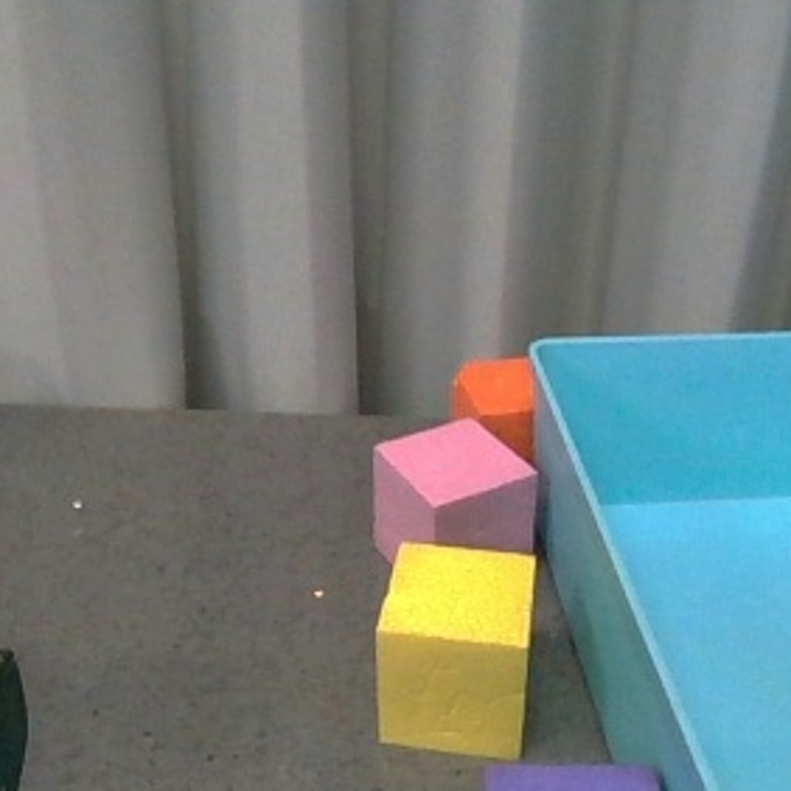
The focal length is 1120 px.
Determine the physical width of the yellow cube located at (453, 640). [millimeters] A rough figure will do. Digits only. 58
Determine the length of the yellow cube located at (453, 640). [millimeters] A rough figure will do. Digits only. 82
